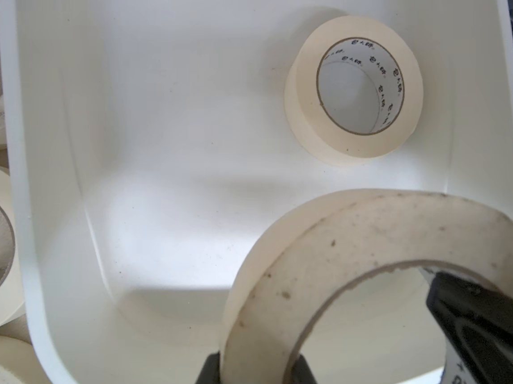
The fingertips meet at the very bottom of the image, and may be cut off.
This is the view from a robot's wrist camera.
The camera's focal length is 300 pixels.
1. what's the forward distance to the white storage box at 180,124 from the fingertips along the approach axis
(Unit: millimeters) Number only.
202
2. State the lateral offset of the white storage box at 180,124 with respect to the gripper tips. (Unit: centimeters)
6.8 to the left
